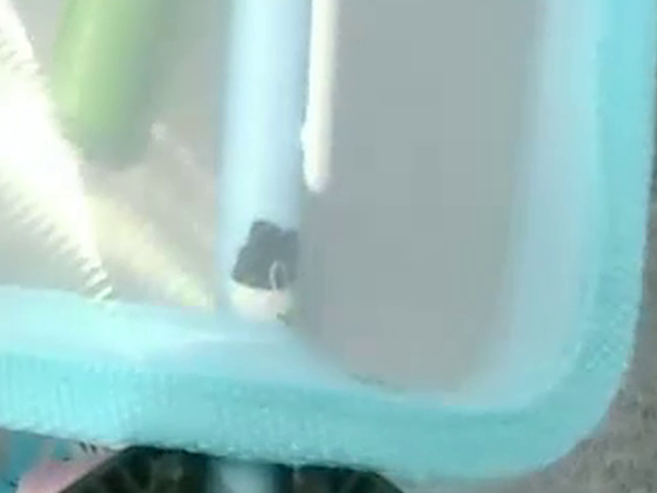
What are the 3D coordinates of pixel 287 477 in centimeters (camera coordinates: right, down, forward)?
(-0.6, 3.2, 13.0)

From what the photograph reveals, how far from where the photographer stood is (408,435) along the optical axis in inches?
5.16

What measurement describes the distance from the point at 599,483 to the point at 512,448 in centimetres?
11.0

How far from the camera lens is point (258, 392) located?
0.408ft

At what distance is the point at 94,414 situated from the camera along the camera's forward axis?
0.123 m

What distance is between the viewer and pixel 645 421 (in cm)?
23.4

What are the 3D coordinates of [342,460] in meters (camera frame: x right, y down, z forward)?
(0.002, 0.029, 0.128)

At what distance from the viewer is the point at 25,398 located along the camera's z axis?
125 mm

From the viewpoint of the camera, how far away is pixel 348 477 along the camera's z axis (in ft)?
0.407

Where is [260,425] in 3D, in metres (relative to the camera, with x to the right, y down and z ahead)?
(-0.009, 0.024, 0.124)

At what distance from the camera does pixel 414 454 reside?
13.1 centimetres

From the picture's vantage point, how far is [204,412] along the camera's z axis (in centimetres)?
12.3

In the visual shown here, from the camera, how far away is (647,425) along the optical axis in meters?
0.234
